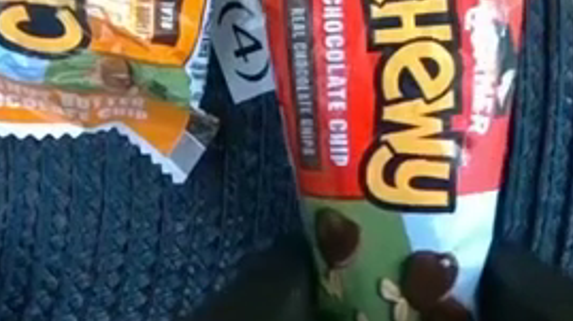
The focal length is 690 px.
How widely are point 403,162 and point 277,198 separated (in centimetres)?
3.5

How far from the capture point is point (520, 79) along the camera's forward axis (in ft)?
0.34

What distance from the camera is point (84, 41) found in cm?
9.2

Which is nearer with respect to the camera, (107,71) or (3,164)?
(107,71)

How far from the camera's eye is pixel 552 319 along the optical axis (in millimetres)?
73

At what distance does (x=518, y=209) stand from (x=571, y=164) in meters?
0.01

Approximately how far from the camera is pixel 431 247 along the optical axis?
3.31 inches

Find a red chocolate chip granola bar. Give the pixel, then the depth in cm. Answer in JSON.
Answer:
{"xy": [403, 77], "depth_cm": 7.9}

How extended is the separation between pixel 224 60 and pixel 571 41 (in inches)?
2.12

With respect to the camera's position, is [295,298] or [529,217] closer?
[295,298]

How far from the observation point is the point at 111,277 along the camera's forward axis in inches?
4.68

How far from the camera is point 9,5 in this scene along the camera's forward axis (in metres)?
0.09

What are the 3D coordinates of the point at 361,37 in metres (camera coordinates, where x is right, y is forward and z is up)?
(0.009, 0.079, 0.014)

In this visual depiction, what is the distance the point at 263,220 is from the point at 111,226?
25 mm

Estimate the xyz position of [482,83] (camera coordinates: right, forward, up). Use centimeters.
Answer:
(2.3, 7.9, 0.9)

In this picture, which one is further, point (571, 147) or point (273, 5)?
point (571, 147)

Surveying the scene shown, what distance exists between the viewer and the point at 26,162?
0.12 meters

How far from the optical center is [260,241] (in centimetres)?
11.5
